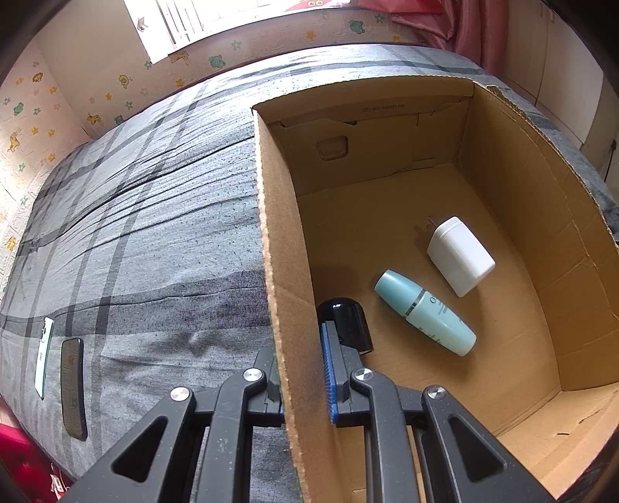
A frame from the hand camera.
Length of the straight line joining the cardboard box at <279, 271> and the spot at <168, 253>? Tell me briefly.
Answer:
22.3 centimeters
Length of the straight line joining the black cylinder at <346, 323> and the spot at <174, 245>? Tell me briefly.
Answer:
22.1 centimeters
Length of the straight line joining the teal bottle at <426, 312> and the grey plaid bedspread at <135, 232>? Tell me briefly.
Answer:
37.4 centimeters
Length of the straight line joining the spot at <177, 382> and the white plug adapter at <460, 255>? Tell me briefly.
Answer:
25.0 centimeters
